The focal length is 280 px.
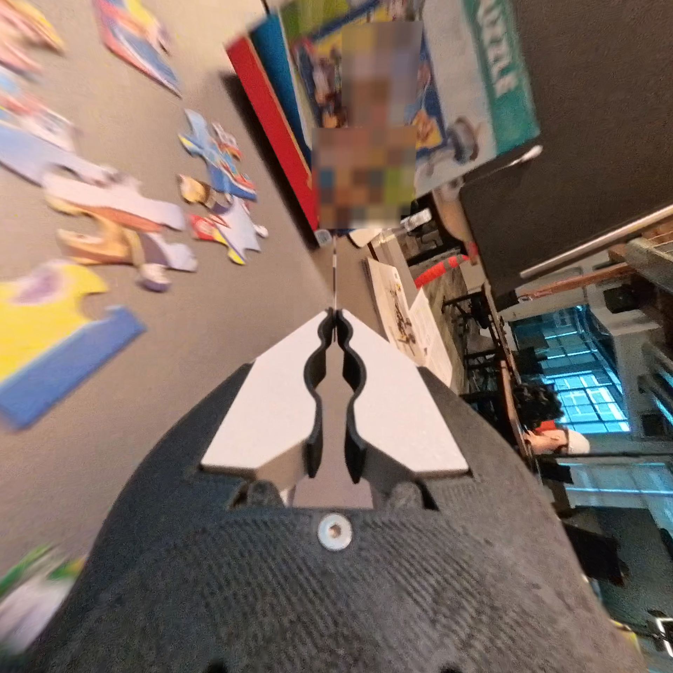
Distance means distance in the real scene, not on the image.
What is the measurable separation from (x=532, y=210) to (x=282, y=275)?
285 millimetres

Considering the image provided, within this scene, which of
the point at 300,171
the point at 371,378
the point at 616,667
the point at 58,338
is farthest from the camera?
the point at 300,171

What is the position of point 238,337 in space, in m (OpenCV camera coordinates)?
(-0.066, 0.001, 0.191)

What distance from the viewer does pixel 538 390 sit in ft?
7.029

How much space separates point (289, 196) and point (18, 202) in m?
0.210

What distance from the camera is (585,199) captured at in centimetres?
30.6

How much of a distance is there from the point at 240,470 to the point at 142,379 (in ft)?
0.343

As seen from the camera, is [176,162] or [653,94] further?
[653,94]

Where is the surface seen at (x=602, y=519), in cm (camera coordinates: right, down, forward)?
(432.4, 296.9, 458.6)

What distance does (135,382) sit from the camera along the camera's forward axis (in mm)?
135

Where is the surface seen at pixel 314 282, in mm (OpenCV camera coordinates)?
(-22, -55, 285)

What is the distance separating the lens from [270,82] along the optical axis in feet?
0.798

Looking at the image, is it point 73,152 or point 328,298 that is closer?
point 73,152

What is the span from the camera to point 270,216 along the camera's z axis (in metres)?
0.254

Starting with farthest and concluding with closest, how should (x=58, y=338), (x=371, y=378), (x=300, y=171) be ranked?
(x=300, y=171)
(x=58, y=338)
(x=371, y=378)

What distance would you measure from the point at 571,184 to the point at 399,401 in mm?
370

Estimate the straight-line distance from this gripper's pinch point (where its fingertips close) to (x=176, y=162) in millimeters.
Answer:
149

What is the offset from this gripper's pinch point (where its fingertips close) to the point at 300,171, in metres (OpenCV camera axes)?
(-0.034, -0.141, 0.113)

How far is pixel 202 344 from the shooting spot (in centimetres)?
16.8

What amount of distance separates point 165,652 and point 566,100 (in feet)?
1.464

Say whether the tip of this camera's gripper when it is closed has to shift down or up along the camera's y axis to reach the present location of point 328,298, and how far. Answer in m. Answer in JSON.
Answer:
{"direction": "up", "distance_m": 0.026}

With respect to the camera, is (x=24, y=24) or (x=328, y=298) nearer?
(x=24, y=24)

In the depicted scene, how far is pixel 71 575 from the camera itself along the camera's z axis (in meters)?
0.103

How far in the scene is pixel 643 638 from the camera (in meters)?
3.832

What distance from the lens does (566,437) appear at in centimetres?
222.2

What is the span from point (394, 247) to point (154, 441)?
51.6 centimetres

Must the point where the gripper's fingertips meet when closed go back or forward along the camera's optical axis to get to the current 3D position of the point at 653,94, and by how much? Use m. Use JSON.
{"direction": "forward", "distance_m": 0.123}
